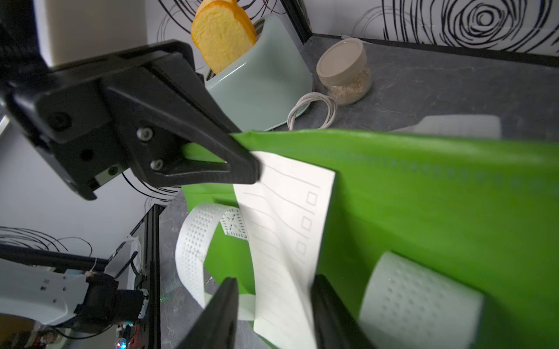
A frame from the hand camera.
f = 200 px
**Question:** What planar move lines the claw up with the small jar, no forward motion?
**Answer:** 4.2 inches to the right, 3.5 inches up

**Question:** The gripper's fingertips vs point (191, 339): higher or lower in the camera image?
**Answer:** higher

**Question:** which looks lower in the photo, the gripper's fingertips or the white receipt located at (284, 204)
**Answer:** the gripper's fingertips

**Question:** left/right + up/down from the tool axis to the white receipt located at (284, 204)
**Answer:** 0.2 inches to the right, 1.4 inches up

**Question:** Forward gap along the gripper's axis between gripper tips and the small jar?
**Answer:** 11.3 inches

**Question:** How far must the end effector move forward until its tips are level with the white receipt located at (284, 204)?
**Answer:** 0.5 inches

